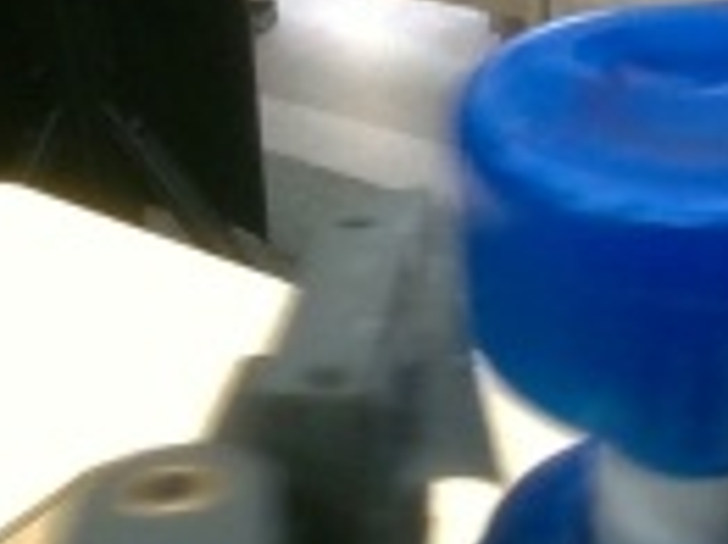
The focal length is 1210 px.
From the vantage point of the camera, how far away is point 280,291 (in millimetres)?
583

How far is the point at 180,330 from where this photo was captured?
564 mm

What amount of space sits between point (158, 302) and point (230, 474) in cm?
51.5

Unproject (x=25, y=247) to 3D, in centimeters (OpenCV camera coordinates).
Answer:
(-16.9, -1.4, 64.0)

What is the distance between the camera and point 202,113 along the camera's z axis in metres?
1.597

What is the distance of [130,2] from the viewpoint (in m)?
1.568

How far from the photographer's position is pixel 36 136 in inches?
64.44

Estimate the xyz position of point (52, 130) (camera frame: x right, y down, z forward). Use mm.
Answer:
(-393, -185, 1613)

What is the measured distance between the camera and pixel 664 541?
8.1cm

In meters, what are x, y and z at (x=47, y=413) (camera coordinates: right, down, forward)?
(-0.127, 0.057, 0.519)

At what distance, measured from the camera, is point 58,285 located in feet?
1.985

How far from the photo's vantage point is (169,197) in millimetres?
1630

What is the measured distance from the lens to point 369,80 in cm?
254.4
